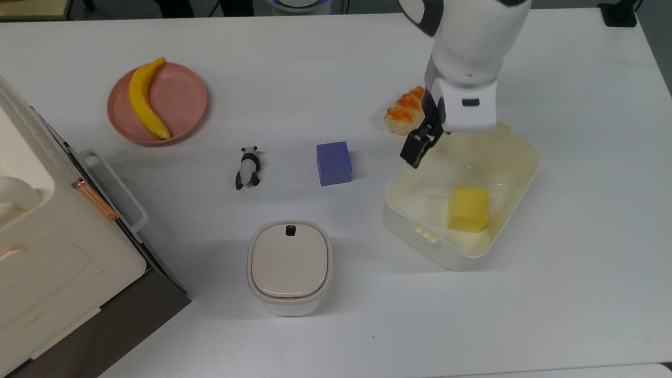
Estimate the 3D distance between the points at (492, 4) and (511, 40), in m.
0.06
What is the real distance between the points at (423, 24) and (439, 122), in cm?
15.0
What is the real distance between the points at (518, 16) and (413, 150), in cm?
25.0
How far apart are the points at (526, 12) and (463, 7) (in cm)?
6.7
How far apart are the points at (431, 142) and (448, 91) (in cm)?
13.8
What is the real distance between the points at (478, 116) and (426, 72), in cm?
9.7
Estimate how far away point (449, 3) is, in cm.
51.0
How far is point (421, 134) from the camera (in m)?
0.68
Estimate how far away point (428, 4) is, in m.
0.53
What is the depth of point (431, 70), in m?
0.60
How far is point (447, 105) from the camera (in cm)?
57.8
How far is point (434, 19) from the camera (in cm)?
54.1
